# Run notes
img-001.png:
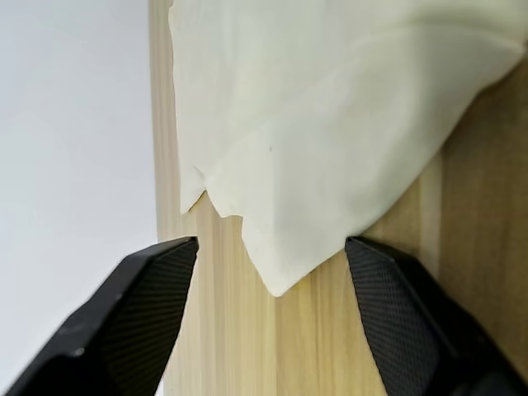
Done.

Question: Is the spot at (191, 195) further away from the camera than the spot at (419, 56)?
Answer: Yep.

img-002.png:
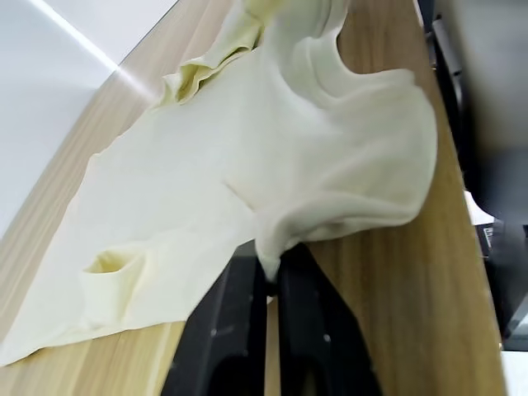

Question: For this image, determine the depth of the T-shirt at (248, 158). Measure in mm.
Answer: Close to 186 millimeters.

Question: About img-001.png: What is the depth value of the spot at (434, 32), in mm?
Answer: 74 millimeters or so.

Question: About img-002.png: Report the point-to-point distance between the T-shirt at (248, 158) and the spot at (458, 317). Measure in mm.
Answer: Around 150 millimeters, point to point.

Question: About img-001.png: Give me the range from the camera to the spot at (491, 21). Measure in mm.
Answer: It's about 65 millimeters away.

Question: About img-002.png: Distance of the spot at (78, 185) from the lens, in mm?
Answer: It's roughly 405 millimeters from the lens.

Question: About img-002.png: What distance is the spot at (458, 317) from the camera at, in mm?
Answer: Roughly 89 millimeters.

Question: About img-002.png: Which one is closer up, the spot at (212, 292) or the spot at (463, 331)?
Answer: The spot at (212, 292), it seems.

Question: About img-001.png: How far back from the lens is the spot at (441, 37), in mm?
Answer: About 73 millimeters.

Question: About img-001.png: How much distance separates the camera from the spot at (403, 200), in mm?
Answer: I'd say 86 millimeters.

